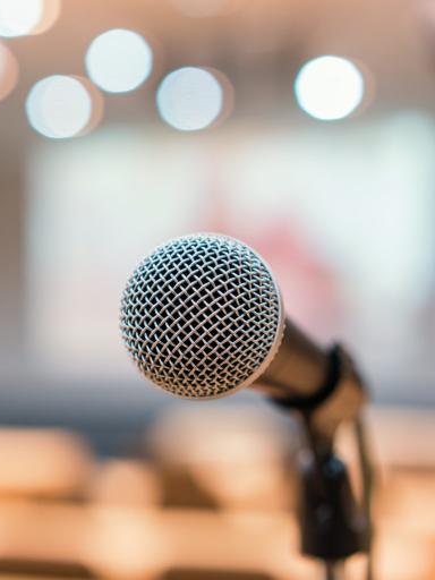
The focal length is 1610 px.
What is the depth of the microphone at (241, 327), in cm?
45.3
